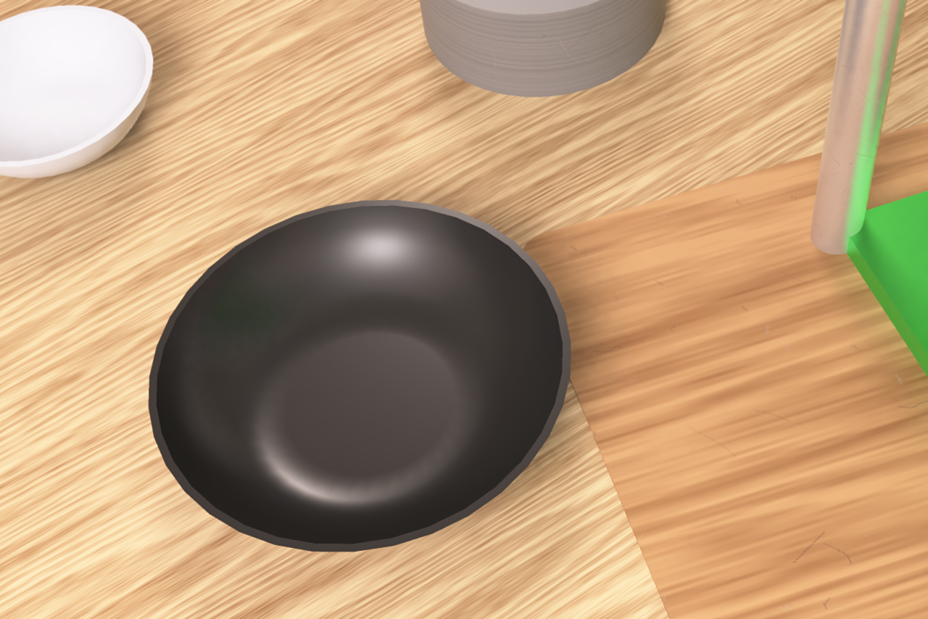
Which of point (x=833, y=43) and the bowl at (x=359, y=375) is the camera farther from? point (x=833, y=43)
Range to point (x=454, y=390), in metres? 0.522
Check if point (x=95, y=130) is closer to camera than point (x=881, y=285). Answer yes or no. no
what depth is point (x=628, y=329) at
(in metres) 0.534
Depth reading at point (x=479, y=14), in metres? 0.587
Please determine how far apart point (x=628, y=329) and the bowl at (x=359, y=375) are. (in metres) 0.105
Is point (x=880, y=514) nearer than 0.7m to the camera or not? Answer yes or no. yes
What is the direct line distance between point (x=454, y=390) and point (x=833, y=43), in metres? 0.246
